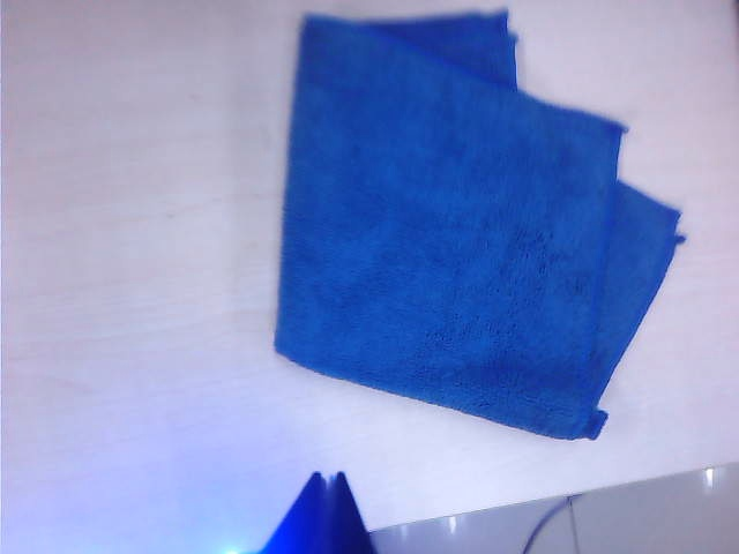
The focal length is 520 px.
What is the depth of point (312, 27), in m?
0.252
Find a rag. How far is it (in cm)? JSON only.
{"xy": [462, 231], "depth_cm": 26.2}
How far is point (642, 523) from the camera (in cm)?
28.9
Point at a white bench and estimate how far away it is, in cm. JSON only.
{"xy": [139, 231], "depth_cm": 27.3}
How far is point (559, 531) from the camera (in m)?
0.286
